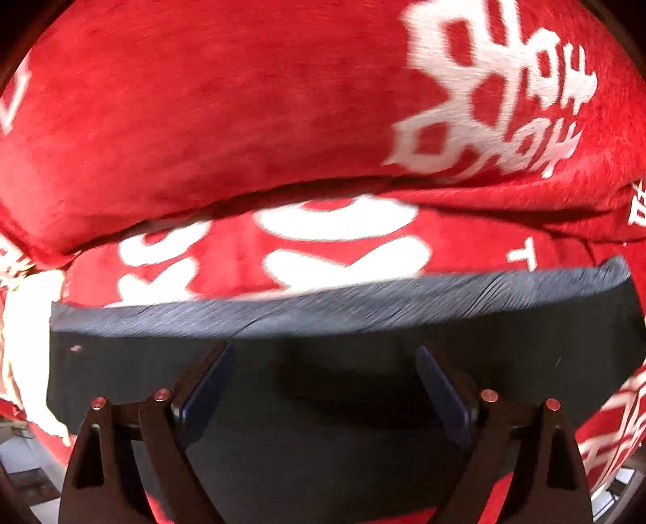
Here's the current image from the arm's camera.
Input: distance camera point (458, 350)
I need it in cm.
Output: 14.8 cm
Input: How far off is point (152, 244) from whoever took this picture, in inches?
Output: 8.0 in
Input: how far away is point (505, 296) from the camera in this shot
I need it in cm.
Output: 15.5 cm
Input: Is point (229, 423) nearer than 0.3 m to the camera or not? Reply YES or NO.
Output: YES
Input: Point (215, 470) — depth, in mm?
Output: 129 mm
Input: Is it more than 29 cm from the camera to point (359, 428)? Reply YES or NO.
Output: NO
